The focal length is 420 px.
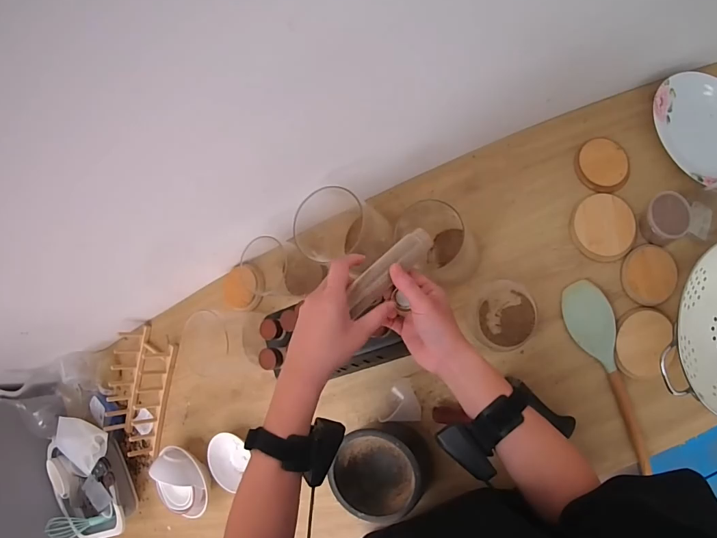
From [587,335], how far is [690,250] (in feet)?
0.671

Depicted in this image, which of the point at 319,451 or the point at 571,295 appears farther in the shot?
the point at 571,295

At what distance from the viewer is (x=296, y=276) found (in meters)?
0.701

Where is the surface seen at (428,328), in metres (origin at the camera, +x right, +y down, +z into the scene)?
(0.069, 0.059, 0.409)

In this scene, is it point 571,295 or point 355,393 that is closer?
point 571,295

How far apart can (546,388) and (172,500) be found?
2.362 feet

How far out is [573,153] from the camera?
55.3cm

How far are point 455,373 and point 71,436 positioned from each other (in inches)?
36.09

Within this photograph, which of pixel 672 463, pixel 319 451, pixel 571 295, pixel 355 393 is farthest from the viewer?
pixel 672 463

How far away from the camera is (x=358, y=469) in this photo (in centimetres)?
55.9

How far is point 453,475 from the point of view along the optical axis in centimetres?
51.7

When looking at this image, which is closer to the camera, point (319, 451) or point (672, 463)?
point (319, 451)

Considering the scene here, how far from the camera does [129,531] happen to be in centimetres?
84.8

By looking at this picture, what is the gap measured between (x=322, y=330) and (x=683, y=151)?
58.5 cm

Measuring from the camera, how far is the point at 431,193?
2.072ft

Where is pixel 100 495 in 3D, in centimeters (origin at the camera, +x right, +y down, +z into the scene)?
(-64.9, 52.9, 77.5)

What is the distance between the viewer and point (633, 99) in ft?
1.735

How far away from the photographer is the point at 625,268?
0.494m

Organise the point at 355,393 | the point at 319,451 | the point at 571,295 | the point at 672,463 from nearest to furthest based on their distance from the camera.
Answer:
the point at 319,451
the point at 571,295
the point at 355,393
the point at 672,463

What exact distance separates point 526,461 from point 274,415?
238 mm

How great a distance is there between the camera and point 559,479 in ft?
1.025

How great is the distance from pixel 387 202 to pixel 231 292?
319 millimetres

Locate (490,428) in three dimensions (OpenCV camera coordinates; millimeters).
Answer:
(126, 154, 372)
